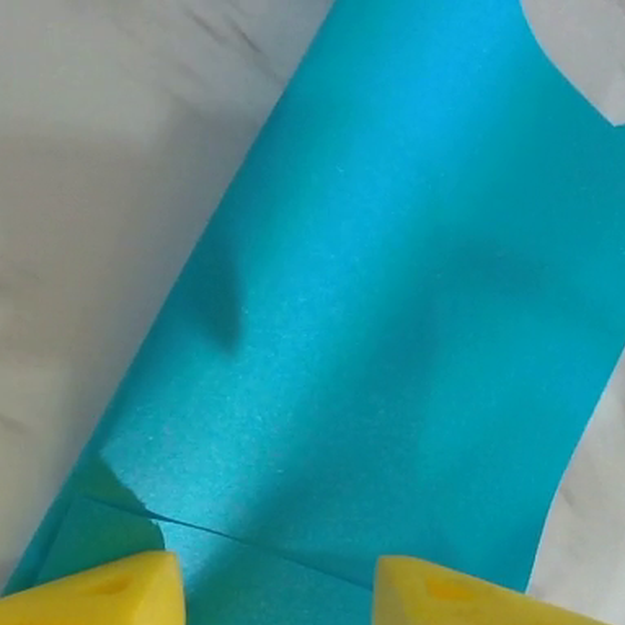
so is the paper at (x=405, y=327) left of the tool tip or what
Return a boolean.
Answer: False
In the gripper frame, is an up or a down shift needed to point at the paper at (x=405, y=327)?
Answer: Up
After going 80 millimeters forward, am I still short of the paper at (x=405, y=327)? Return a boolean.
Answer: False
